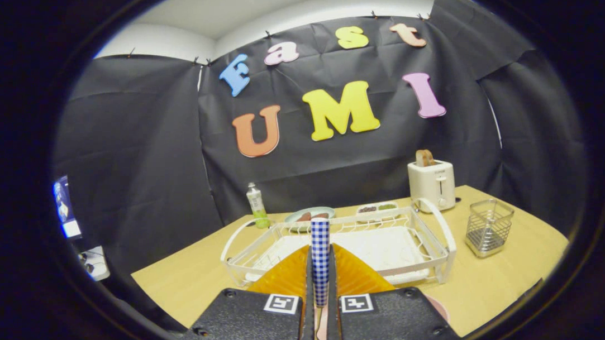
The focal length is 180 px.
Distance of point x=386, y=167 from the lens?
Looks like 78.8 cm.
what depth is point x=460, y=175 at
Its depth is about 65.0 cm.
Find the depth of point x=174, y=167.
Roughly 87.4 cm from the viewpoint.
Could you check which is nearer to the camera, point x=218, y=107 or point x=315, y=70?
Point x=315, y=70.
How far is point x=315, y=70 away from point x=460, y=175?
It comes to 102.4 cm.
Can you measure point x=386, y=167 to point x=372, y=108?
Just about 34.4 cm.
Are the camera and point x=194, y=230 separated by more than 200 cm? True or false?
false
